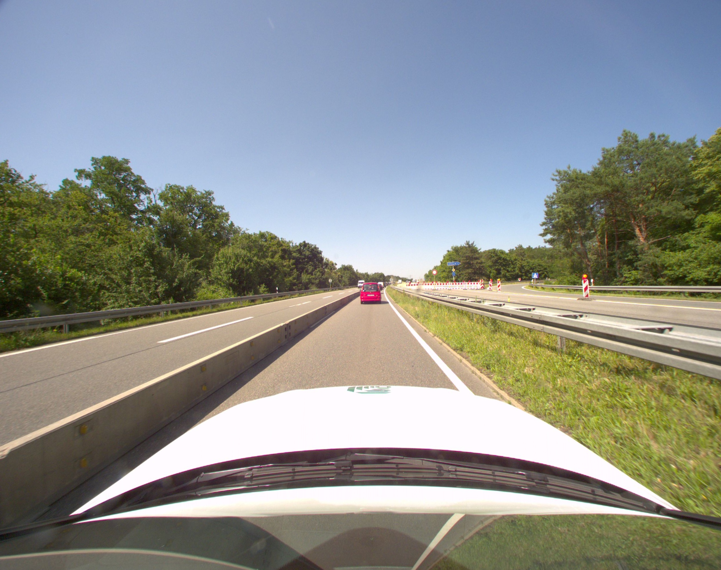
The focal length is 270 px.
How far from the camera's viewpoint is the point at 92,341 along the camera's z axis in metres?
7.98

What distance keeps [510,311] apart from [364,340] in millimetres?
3670

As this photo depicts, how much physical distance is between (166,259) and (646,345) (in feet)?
80.2

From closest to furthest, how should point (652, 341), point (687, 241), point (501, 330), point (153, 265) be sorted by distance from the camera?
point (652, 341)
point (501, 330)
point (153, 265)
point (687, 241)

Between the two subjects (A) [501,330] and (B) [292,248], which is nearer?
(A) [501,330]

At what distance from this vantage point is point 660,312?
9.07 metres

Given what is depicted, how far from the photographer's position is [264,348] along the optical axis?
5.81m

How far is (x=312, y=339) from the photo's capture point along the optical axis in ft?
24.8

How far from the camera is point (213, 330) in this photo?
9.42m

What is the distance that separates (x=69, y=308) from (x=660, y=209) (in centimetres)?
3818

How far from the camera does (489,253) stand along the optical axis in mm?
78094

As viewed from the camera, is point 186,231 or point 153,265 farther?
point 186,231

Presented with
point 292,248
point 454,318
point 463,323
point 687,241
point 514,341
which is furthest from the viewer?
point 292,248

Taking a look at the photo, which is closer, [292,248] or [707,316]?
[707,316]

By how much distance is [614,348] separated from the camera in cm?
315

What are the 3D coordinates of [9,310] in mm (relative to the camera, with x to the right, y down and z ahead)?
(-11743, 880, 8885)

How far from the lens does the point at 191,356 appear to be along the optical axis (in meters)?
5.97

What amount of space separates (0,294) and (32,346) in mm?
2780

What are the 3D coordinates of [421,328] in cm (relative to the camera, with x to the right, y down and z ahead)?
(188, 150, 906)

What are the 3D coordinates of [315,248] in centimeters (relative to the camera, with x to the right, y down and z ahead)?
(-1266, -880, 6879)

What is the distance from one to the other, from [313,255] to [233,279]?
1551 inches

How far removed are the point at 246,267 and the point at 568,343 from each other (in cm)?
2815

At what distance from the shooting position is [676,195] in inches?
980
